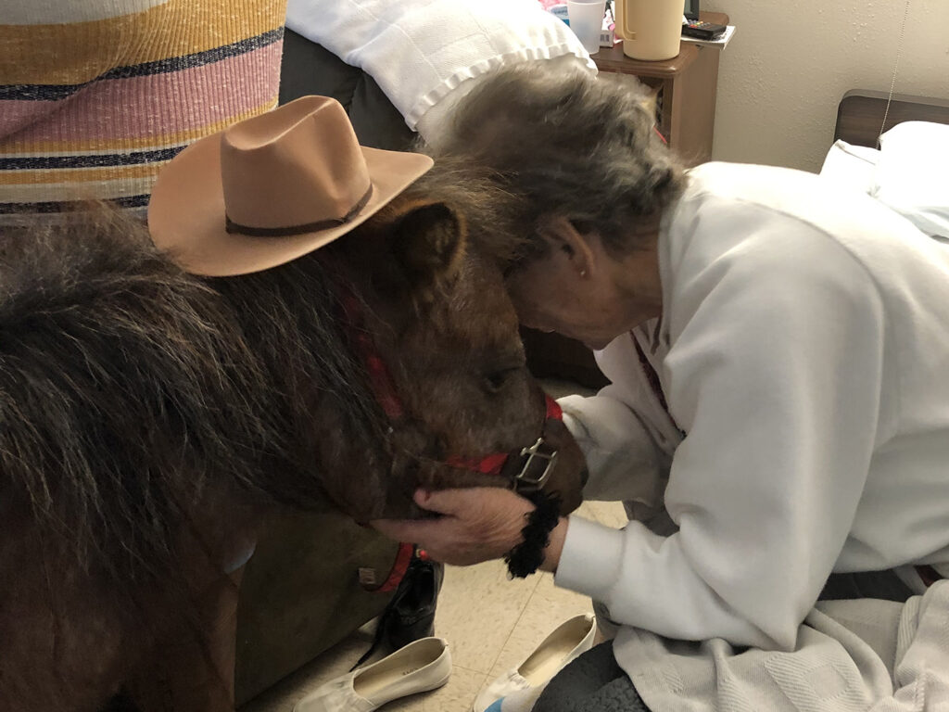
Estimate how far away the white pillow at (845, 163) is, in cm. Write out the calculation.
Edge pixels: (821, 165), (876, 182)
True span ~ 13.6 cm
Apparent span = sqrt((876 - 821)**2 + (182 - 165)**2) = 58 px
Focal length ~ 890 px
Distance = focal length * true span / apparent span = 890 * 13.6 / 58 = 208.7 cm
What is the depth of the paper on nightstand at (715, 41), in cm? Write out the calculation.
Edge pixels: (681, 40), (735, 28)
True span ~ 13.5 cm
Apparent span = sqrt((735 - 681)**2 + (40 - 28)**2) = 55 px
Distance = focal length * true span / apparent span = 890 * 13.5 / 55 = 218.5 cm
